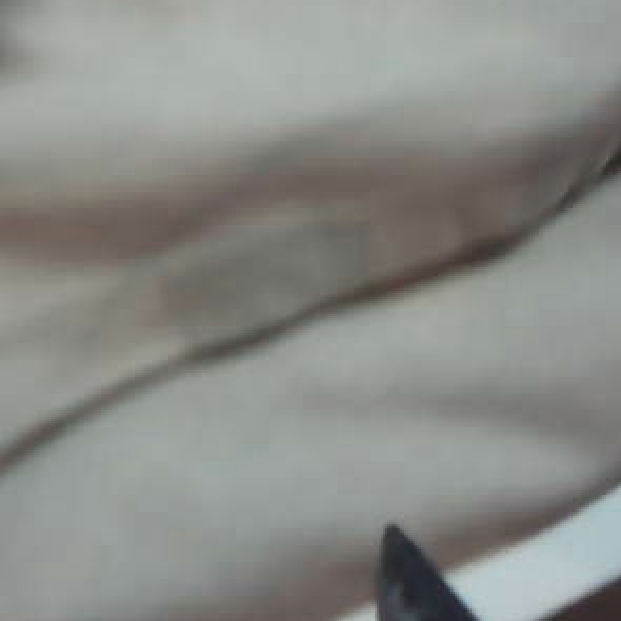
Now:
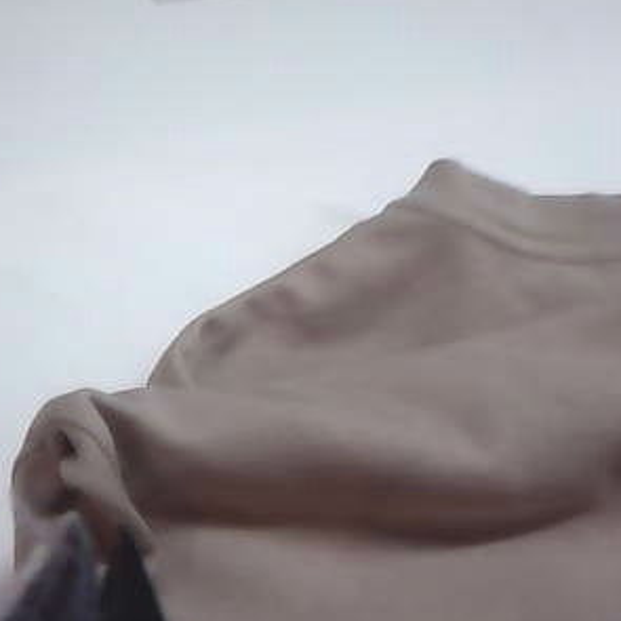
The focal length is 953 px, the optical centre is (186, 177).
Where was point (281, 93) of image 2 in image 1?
out of view
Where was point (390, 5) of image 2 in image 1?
out of view
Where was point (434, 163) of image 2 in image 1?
out of view
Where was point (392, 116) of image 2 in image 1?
out of view
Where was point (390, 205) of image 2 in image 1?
out of view
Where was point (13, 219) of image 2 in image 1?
out of view
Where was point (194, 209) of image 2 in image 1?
out of view
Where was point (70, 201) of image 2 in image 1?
out of view
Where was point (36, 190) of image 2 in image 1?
out of view
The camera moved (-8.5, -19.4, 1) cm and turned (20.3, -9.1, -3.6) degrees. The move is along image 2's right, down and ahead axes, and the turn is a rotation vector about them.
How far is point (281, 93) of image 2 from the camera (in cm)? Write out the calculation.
Same point in image 1: out of view, so can't triangulate
Depth ≈ 37.4 cm
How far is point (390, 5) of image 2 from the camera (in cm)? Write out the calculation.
Same point in image 1: out of view, so can't triangulate
Depth ≈ 40.1 cm
